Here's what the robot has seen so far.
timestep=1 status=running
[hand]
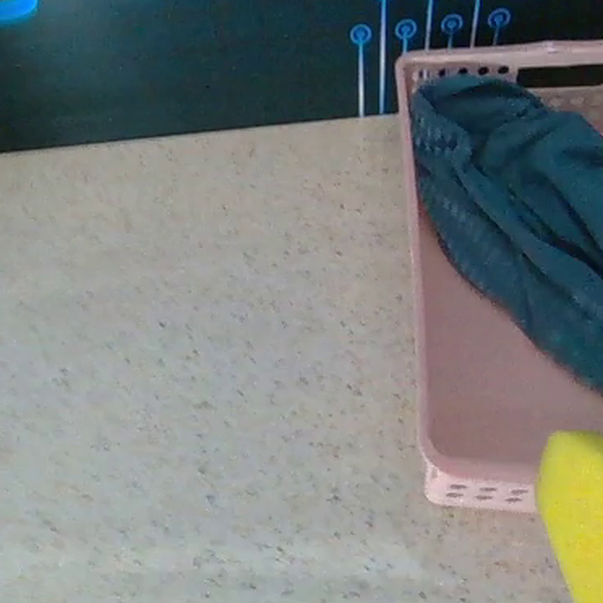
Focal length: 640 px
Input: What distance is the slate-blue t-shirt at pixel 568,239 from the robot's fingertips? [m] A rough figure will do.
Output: 0.39 m
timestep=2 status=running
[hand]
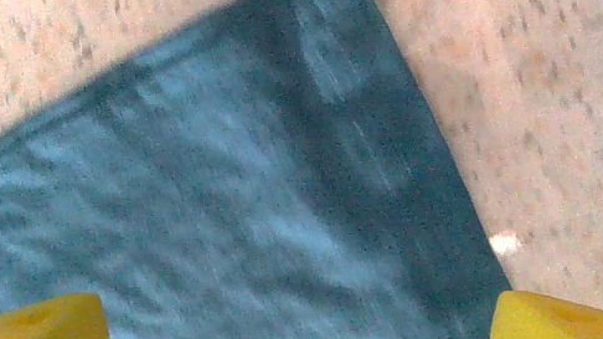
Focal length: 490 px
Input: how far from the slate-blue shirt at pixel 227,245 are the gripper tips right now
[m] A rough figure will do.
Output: 0.05 m
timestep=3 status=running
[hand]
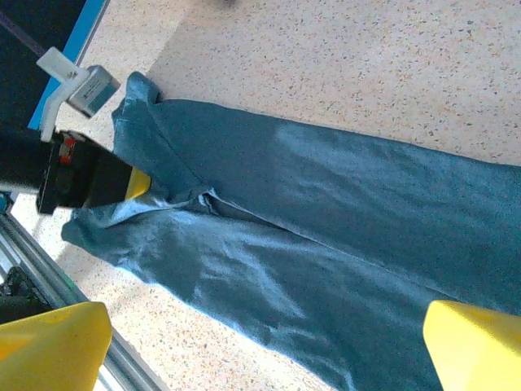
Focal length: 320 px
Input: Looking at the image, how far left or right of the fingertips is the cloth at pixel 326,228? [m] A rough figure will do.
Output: Right by 0.06 m
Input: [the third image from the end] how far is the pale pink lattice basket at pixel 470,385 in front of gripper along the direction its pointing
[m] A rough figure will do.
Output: 0.24 m
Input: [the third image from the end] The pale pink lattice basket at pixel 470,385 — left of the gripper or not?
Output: No
